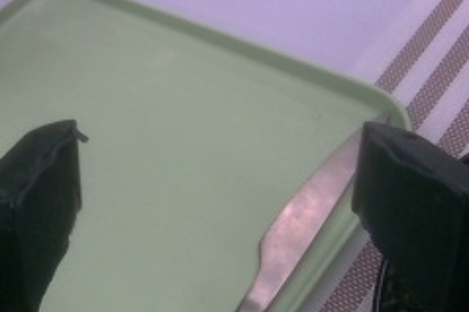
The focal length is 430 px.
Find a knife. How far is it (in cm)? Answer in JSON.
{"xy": [293, 230], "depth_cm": 20.3}
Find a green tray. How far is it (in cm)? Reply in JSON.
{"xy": [214, 120], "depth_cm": 26.3}
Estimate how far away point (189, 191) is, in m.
0.238
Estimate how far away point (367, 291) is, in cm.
18.3
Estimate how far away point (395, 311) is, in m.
0.157
